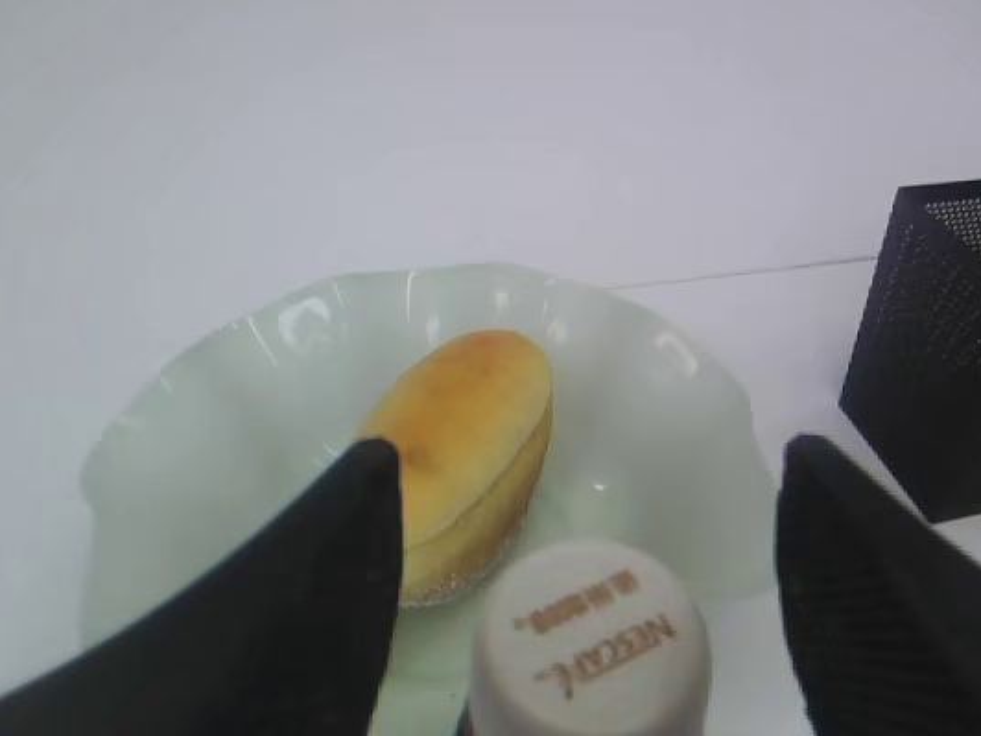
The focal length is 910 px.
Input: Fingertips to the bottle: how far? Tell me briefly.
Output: Something like 1.7 cm.
